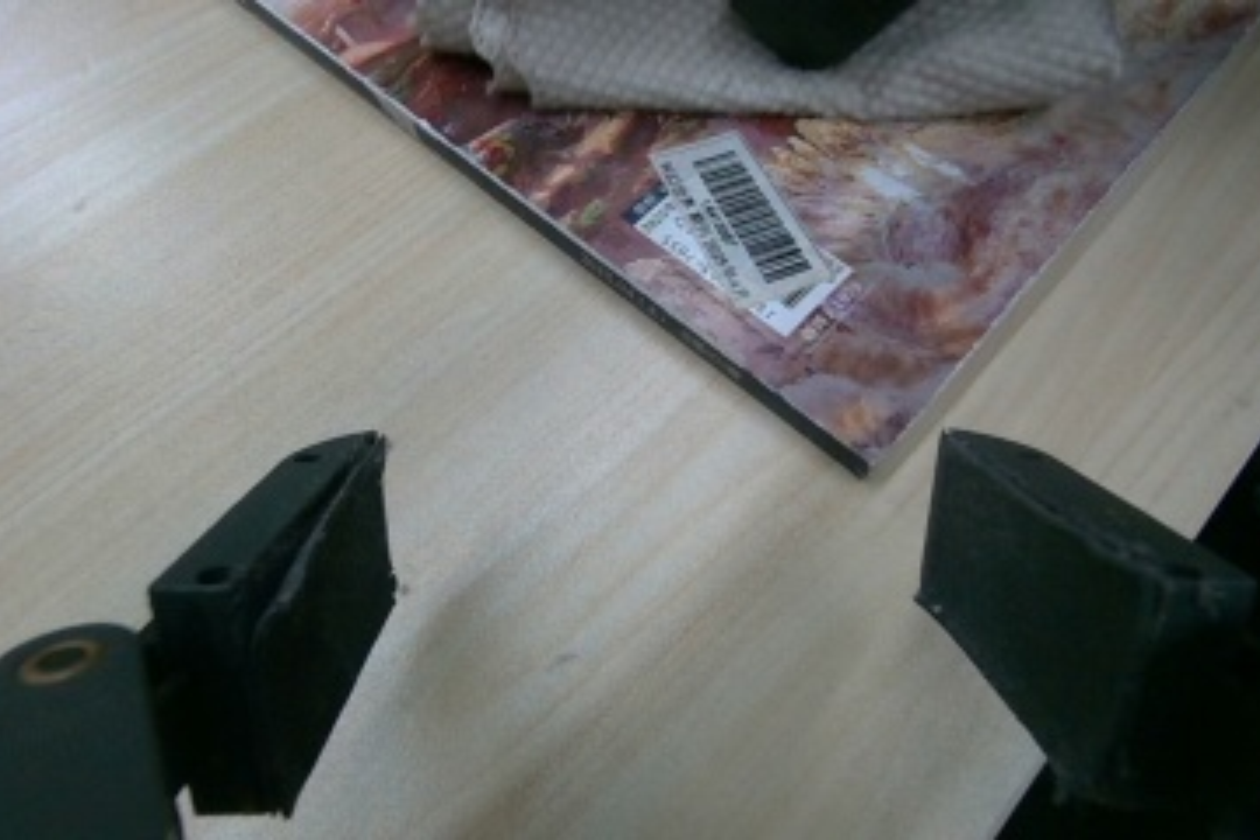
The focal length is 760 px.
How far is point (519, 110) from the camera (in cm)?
15.7
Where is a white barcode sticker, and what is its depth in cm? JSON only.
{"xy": [761, 253], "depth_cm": 14.0}
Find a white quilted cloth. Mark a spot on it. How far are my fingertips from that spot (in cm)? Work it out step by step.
Where the fingertips would meet: at (663, 471), depth ~ 11.4 cm
White quilted cloth: at (971, 57), depth ~ 15.0 cm
Forward = object depth - fingertip depth = 15.0 - 11.4 = 3.6 cm
Right of the fingertips ~ 6.4 cm
Down from the fingertips ~ -8.0 cm
Straight-line distance = sqrt(forward**2 + right**2 + down**2) = sqrt(3.6**2 + 6.4**2 + (-8.0)**2) = 10.9 cm
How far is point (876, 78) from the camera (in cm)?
15.2
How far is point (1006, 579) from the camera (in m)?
0.078
